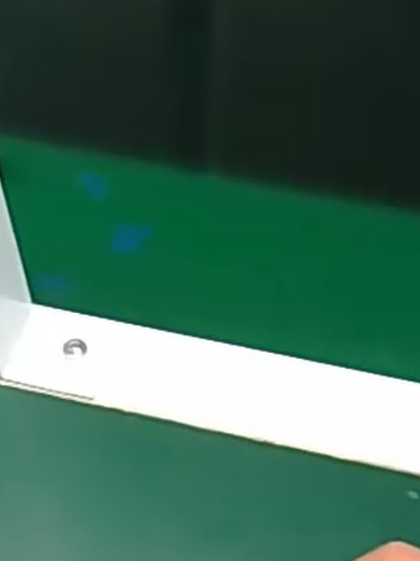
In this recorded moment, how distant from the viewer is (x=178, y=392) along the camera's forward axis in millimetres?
386

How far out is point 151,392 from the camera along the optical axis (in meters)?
0.383

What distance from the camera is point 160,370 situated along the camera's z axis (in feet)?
1.284

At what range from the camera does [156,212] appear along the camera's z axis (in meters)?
0.437

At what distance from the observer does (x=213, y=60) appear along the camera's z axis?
794 mm

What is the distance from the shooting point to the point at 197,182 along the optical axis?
1.444 feet

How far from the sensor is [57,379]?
0.382 meters

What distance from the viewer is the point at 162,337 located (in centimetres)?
40.4

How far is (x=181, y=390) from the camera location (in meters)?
0.387
